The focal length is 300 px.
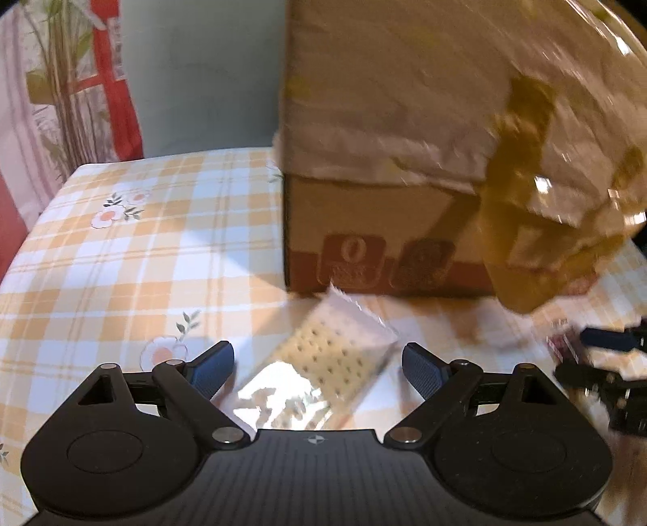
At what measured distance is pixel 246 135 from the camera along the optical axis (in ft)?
4.016

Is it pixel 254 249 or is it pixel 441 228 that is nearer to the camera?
pixel 441 228

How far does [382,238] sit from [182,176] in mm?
239

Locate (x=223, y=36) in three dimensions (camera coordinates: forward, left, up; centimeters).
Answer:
(81.8, 34.3, 87.8)

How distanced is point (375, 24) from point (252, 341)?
0.556ft

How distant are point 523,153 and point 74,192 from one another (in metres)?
0.429

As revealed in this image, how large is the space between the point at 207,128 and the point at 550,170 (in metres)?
1.180

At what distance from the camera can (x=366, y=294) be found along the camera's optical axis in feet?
0.655

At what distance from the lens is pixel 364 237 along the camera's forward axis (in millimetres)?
160

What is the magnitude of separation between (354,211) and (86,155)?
0.493m

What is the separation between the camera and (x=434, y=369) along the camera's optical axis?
0.359ft

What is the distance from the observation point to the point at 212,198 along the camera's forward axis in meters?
0.264

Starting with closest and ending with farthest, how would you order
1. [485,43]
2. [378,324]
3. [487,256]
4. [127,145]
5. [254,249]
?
[485,43] < [487,256] < [378,324] < [254,249] < [127,145]

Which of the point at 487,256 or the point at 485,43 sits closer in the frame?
the point at 485,43

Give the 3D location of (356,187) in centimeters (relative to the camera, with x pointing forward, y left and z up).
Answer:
(13.7, -1.9, 4.1)

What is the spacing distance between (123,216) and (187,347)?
0.542 feet

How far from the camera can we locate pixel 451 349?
176 mm

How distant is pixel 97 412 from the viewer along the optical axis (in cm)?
5.7

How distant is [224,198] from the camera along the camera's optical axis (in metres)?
0.265

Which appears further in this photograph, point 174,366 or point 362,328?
point 362,328

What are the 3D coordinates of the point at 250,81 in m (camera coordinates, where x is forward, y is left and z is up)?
(1.061, 0.277, 0.811)

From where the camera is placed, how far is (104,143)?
0.414m

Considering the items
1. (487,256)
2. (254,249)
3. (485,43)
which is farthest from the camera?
(254,249)
